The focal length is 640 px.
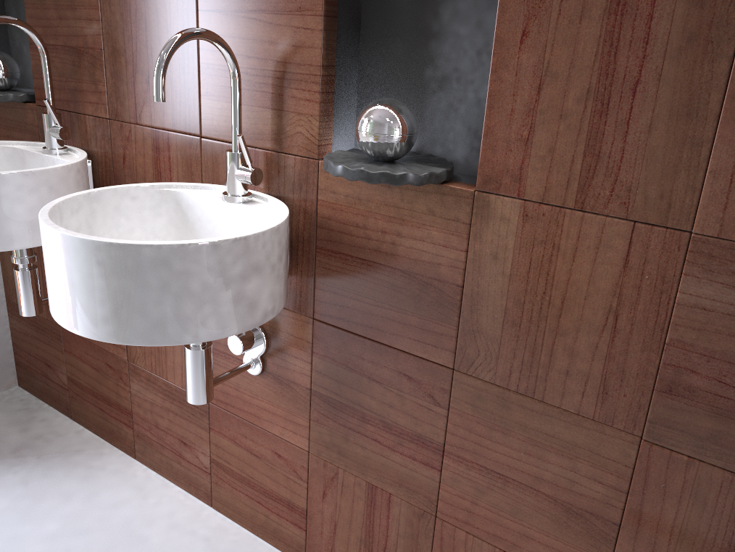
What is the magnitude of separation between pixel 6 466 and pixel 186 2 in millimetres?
1344

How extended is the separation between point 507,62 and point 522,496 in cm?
71

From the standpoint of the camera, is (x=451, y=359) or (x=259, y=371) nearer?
(x=451, y=359)

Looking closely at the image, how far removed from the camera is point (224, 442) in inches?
61.6

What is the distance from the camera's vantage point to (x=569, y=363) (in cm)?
99

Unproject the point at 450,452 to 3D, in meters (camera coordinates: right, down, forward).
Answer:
(0.15, 0.32, 1.17)

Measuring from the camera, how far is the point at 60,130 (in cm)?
153

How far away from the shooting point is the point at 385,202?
1113mm

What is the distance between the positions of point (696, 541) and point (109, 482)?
1.43 meters

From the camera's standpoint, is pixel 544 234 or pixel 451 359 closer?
pixel 544 234

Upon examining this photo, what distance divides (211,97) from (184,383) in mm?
711

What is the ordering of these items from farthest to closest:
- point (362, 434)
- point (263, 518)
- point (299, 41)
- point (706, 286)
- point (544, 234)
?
point (263, 518), point (362, 434), point (299, 41), point (544, 234), point (706, 286)

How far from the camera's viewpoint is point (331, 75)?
1.15 meters

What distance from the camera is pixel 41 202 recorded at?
4.51 ft

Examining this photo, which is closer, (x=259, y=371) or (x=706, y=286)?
(x=706, y=286)

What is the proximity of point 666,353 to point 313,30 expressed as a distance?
767 mm

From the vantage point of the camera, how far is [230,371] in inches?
53.6

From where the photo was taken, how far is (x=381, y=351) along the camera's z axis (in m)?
1.20

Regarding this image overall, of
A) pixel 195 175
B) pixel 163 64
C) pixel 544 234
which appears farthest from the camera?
pixel 195 175

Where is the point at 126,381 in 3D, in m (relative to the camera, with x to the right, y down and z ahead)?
(-0.66, 0.29, 1.76)

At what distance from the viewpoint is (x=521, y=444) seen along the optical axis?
1.08 metres

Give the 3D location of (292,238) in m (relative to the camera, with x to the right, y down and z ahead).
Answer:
(-0.15, -0.07, 1.26)

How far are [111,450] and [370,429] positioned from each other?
980 mm
